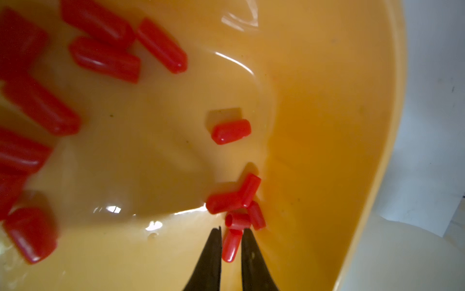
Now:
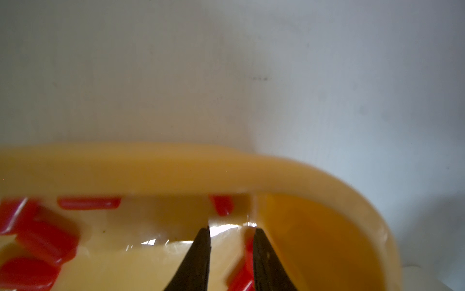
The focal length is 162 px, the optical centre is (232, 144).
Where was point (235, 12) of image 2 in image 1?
out of view
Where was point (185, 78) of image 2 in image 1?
out of view
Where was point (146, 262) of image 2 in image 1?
[160, 165]
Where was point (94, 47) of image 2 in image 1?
out of view
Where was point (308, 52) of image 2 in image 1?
out of view
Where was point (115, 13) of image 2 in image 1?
out of view
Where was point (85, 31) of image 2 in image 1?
out of view
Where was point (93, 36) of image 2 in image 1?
out of view
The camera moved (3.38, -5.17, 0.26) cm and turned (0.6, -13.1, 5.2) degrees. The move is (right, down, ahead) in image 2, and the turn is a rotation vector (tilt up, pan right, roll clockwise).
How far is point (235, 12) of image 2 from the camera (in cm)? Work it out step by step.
Same point in image 1: out of view, so can't triangulate
Depth by eye ≈ 8.0 cm
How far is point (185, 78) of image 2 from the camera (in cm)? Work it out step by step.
Same point in image 1: out of view, so can't triangulate
Depth by eye ≈ 8.1 cm
